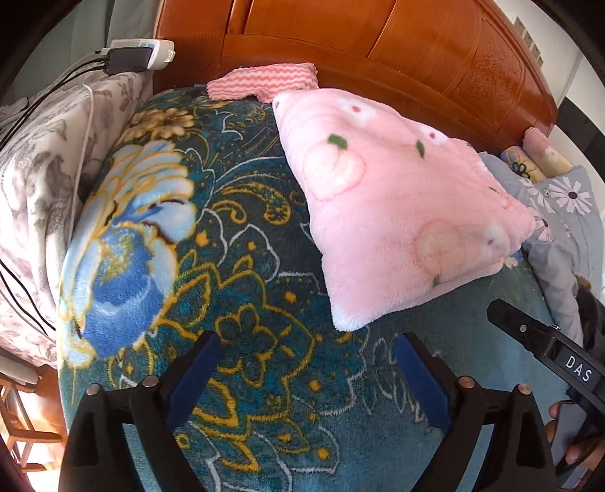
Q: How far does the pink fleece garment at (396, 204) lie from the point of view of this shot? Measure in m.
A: About 0.114 m.
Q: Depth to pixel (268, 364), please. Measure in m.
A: About 0.117 m.
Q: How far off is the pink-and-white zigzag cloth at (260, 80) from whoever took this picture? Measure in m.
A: About 0.287 m.
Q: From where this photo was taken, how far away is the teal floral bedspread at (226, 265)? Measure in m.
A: About 0.142 m.
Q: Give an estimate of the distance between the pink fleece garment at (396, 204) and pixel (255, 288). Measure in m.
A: About 0.096 m.
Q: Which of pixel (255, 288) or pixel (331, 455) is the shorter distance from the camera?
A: Pixel (331, 455).
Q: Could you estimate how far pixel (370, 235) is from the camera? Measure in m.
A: About 0.114 m.
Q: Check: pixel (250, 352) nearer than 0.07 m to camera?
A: No.
